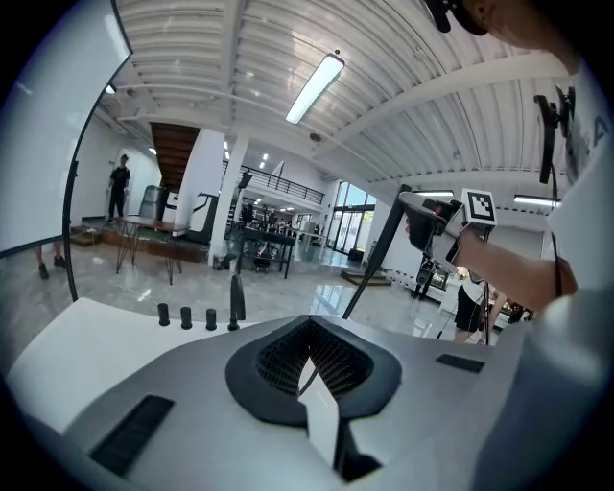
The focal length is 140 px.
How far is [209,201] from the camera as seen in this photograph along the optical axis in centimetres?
268.2

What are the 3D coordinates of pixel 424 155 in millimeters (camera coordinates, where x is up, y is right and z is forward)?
(1617, 2117, 1963)

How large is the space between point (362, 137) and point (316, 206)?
12.614ft

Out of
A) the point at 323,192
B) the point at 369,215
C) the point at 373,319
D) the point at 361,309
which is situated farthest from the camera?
the point at 323,192

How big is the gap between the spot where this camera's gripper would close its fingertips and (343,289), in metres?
3.356

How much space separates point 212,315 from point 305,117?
2.878 meters

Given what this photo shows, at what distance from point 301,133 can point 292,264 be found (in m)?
2.870

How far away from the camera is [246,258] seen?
2.943 m

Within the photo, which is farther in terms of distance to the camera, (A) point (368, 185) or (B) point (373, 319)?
(A) point (368, 185)

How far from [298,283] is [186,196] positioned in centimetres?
296.4

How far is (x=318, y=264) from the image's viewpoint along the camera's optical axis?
380.3 cm

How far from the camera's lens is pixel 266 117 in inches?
83.22

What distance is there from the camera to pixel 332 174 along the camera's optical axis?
3523 mm

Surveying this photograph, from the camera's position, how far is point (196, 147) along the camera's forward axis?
219.2 centimetres

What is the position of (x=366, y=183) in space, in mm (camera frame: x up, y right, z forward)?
(1777, 1691, 3862)

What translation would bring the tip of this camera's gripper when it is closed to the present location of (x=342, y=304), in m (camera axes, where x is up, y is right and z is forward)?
(-0.996, 0.613, 2.298)

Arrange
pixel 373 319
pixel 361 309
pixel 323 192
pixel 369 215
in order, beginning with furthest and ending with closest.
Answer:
pixel 323 192
pixel 369 215
pixel 361 309
pixel 373 319

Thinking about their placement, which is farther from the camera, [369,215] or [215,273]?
[369,215]

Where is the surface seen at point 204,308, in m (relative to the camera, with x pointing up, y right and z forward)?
(-0.717, -1.156, 1.362)

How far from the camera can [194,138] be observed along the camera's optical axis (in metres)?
2.440

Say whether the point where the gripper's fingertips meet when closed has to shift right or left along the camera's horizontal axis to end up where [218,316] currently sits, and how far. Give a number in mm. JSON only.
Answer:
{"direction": "left", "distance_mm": 964}

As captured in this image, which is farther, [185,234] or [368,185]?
[368,185]

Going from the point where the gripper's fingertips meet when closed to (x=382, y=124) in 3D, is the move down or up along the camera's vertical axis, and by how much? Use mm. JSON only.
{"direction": "up", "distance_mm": 1881}

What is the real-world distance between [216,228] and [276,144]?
2.124 meters

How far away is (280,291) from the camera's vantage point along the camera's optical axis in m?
2.374

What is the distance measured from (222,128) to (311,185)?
406.5 cm

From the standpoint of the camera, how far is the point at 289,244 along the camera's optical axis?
2877mm
